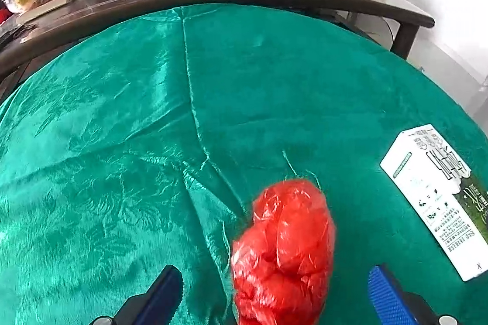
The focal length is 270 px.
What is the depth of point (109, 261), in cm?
13.1
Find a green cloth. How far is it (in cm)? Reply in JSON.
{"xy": [127, 161], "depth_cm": 17.0}
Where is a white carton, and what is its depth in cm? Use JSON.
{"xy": [452, 202], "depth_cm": 15.4}
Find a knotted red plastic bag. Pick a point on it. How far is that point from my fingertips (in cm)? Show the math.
Where the fingertips would meet: pixel (276, 270), depth ~ 13.1 cm
Knotted red plastic bag: pixel (282, 258), depth ~ 11.7 cm
Forward = object depth - fingertip depth = 11.7 - 13.1 = -1.4 cm
Right of the fingertips ~ 0.3 cm
Down from the fingertips ~ -1.0 cm
Total distance = sqrt(forward**2 + right**2 + down**2) = sqrt((-1.4)**2 + 0.3**2 + (-1.0)**2) = 1.7 cm
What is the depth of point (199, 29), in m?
0.298
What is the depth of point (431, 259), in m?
0.163
